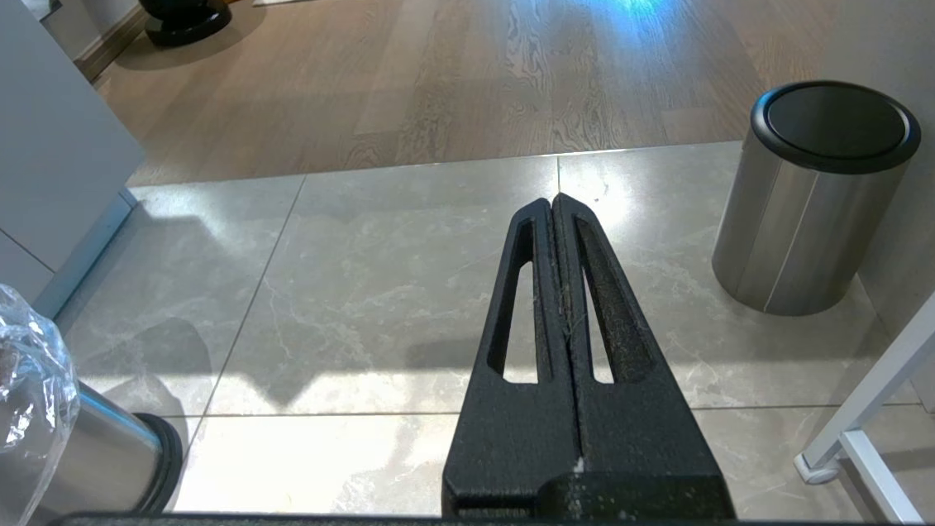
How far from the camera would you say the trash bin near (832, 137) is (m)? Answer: Roughly 0.686 m from the viewpoint.
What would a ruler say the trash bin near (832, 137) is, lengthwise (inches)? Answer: About 14.0 in, I think.
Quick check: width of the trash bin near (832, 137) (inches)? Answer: The trash bin near (832, 137): about 8.0 in.
